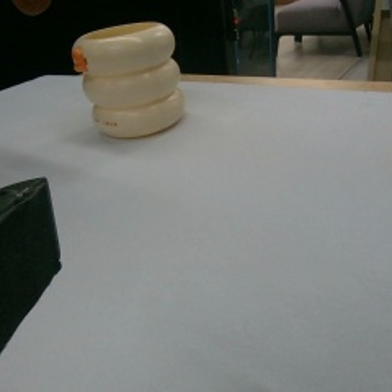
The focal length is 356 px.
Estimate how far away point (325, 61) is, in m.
3.120
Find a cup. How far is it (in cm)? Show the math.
Position in the image: (131, 77)
Edge pixels: (83, 89), (180, 72)
Span in the image = sqrt((180 - 83)**2 + (89 - 72)**2) = 98 px
Real span ~ 9.9 cm
Depth = focal length * real span / span in the image = 356 * 9.9 / 98 = 36.0 cm
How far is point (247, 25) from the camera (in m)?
1.786
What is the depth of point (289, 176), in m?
0.272
